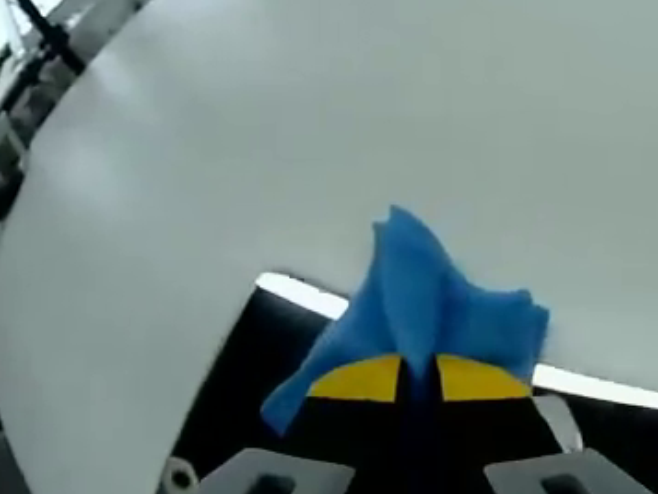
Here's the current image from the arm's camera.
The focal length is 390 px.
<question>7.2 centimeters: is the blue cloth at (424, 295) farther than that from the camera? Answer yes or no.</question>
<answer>yes</answer>
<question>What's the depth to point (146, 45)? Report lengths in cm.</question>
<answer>47.5 centimeters</answer>
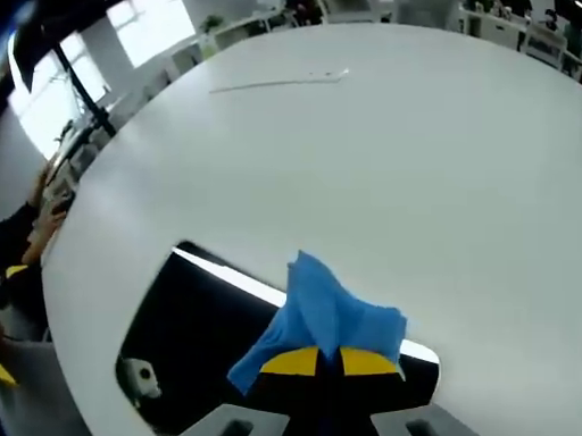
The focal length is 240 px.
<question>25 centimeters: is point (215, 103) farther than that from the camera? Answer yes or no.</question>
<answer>yes</answer>
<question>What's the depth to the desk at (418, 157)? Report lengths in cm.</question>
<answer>19.0 centimeters</answer>
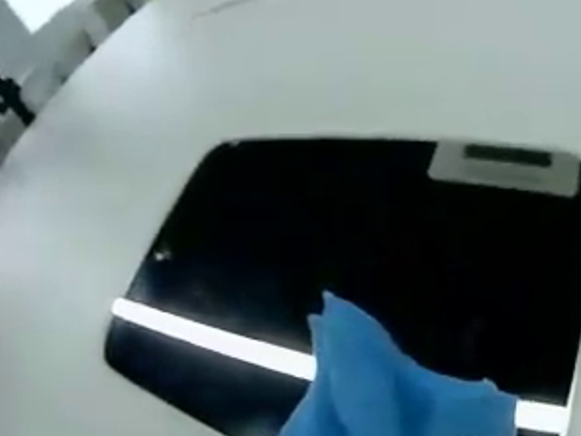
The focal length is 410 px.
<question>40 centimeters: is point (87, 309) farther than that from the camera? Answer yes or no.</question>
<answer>no</answer>
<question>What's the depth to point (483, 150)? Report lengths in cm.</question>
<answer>17.8 centimeters</answer>
